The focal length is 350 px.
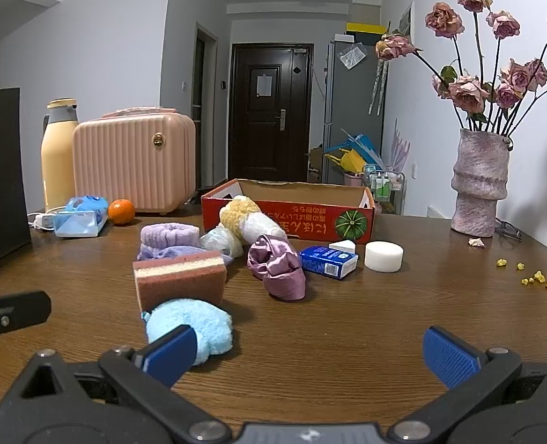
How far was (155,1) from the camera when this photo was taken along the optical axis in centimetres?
253.6

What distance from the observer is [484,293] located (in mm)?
434

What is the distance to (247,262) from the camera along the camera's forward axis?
54.1 cm

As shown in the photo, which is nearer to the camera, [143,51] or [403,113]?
[403,113]

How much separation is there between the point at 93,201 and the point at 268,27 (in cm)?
464.3

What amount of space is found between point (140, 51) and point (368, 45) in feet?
6.83

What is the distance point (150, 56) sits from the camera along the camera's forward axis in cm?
268.8

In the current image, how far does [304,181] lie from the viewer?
5.12 m

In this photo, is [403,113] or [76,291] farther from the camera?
[403,113]

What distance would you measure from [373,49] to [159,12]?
197.2 centimetres

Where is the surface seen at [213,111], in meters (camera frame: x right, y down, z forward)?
(-0.780, -1.411, 4.272)

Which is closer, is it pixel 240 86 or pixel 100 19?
pixel 100 19

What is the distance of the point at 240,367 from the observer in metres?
0.30

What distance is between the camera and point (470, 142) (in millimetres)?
652

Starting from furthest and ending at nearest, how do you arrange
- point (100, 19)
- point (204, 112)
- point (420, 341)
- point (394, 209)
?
point (204, 112), point (100, 19), point (394, 209), point (420, 341)

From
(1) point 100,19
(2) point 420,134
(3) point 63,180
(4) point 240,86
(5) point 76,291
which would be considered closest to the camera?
(5) point 76,291

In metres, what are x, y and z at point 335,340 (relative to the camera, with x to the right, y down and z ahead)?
(0.063, 0.123, 0.343)

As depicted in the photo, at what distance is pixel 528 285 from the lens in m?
0.45

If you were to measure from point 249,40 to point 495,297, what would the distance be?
4.98 metres

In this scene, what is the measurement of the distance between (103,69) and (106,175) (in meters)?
2.65

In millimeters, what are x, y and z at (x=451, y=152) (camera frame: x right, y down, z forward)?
(783, -322, 1390)

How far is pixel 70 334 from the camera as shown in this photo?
33.2cm

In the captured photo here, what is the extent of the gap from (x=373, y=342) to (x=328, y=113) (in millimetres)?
3013
